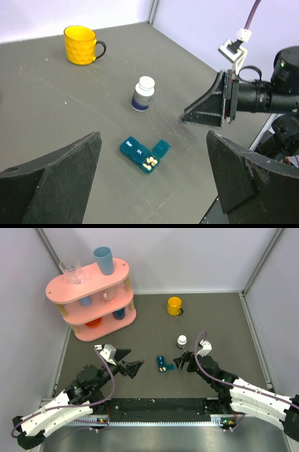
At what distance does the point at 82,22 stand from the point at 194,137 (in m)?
0.614

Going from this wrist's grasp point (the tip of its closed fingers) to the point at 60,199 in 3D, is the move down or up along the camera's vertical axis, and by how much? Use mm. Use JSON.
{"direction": "down", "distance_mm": 22}

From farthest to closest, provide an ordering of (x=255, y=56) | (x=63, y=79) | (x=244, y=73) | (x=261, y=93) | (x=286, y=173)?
(x=244, y=73) > (x=255, y=56) > (x=63, y=79) > (x=261, y=93) > (x=286, y=173)

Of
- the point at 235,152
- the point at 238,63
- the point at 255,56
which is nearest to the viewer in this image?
the point at 235,152

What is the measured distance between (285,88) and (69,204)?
341 millimetres

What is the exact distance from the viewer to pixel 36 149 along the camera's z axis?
0.362 metres

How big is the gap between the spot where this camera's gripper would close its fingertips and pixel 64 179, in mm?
75

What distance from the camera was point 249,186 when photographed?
8.3 cm

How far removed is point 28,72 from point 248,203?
0.573 meters

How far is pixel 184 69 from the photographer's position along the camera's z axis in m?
0.713

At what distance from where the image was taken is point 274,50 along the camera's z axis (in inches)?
25.73

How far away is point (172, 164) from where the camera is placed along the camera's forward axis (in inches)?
16.60

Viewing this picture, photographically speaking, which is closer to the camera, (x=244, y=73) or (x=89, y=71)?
(x=89, y=71)

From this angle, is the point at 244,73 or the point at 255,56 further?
the point at 244,73

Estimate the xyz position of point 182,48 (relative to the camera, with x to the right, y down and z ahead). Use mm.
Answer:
(138, -289, 826)

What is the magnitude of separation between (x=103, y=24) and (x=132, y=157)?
646 millimetres

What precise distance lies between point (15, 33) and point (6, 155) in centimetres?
44.0

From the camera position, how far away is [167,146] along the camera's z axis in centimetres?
41.7

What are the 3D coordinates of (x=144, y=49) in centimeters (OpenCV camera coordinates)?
(-2.9, -25.1, 73.1)

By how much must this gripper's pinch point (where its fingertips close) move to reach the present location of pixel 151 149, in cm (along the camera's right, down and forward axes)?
(-0.2, 6.8, 28.5)

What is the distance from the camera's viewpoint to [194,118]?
341 mm

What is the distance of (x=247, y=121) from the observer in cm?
60.3

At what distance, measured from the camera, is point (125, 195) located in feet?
1.148

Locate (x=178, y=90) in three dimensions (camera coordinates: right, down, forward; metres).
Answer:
(0.088, -0.074, 0.613)

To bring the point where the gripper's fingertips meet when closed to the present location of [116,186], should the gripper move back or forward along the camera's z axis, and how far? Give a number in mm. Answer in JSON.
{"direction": "forward", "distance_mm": 208}

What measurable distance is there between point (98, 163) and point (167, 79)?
1.241 ft

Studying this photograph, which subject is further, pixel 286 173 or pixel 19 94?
pixel 19 94
